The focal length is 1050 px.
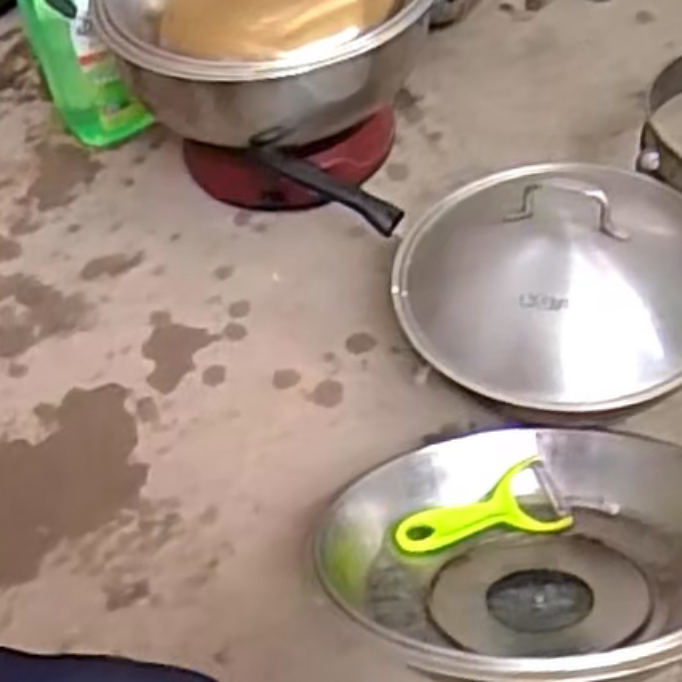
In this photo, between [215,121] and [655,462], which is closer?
[655,462]

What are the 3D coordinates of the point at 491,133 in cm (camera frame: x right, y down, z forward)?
(18.1, -24.8, 125.4)

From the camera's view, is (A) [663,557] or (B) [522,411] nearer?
(A) [663,557]

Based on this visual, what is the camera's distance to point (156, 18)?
44.37 inches

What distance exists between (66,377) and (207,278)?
0.184 metres

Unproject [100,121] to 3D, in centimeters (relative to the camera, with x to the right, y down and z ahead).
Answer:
(-29.8, -27.2, 131.3)

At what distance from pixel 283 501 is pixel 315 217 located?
14.27 inches

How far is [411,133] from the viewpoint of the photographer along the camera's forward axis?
126.1 cm

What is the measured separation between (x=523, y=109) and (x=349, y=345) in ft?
1.435

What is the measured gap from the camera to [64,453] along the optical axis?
992 mm

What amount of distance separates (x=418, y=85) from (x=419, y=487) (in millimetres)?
609

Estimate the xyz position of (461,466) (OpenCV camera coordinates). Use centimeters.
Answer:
(10.5, 10.9, 91.6)

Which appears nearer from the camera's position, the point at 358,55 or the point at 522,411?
the point at 522,411

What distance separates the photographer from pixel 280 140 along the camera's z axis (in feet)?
3.485

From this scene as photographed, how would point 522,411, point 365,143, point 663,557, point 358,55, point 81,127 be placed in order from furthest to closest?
point 81,127 → point 365,143 → point 358,55 → point 522,411 → point 663,557

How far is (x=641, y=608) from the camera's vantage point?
2.512 feet

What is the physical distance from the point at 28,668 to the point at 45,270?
2.957 ft

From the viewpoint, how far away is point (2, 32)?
149.6 cm

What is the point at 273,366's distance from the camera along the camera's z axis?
1044 millimetres

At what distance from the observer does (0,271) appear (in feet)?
3.907

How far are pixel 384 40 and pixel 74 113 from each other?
48.6cm

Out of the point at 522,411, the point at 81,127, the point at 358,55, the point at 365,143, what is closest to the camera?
the point at 522,411

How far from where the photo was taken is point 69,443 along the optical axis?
0.999m
